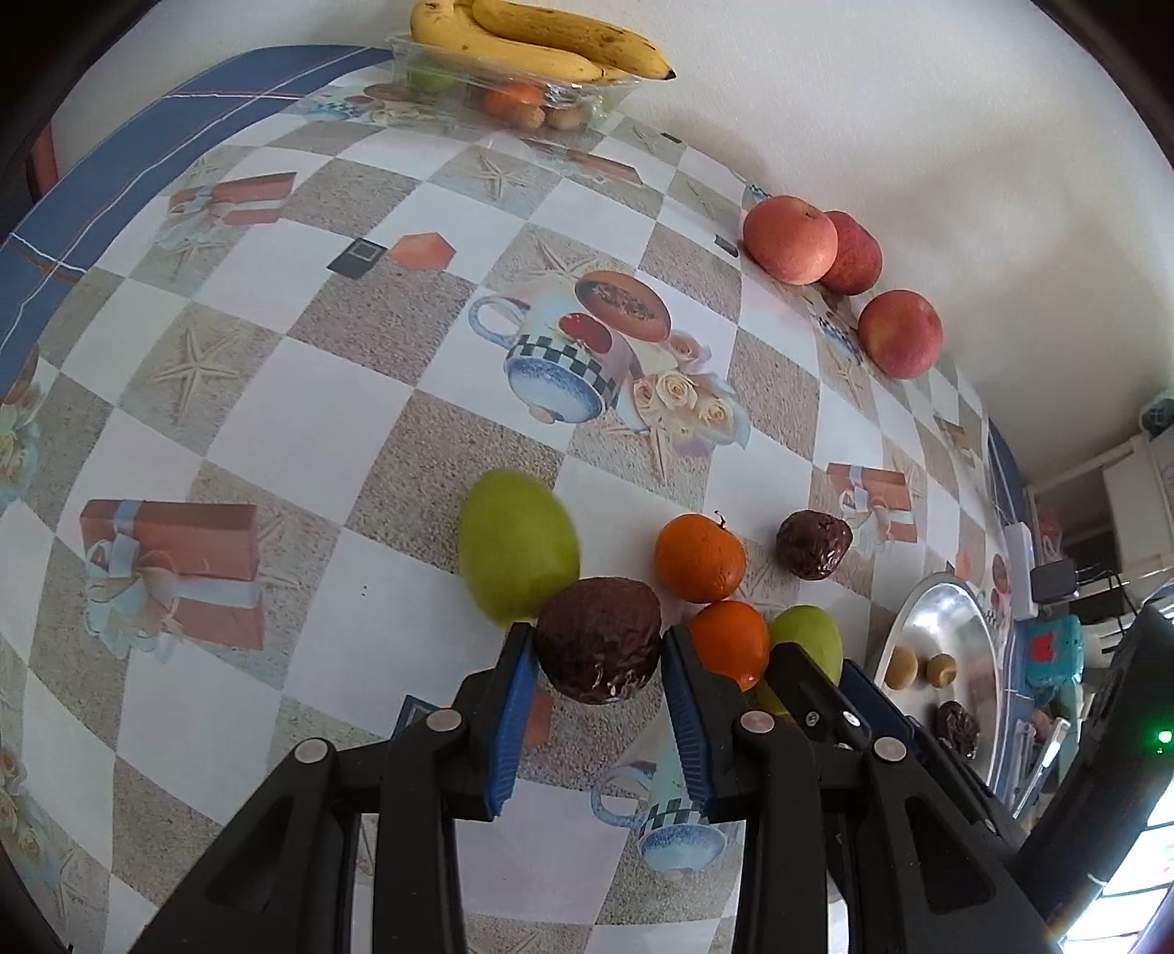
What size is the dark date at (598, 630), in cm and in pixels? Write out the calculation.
True size ~ 3.3 cm
Endpoints: (598, 577), (598, 704)
Size in pixels = 704 - 577 = 127 px
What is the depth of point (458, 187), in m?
0.196
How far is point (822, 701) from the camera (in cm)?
12.7
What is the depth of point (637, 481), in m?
0.189
